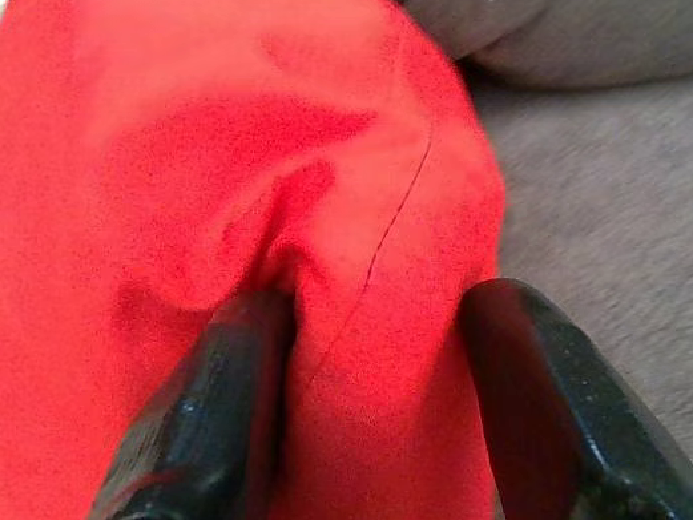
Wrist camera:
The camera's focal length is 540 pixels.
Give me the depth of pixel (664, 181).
about 128 mm

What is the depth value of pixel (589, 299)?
about 117 mm

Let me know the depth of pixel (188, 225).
about 98 mm

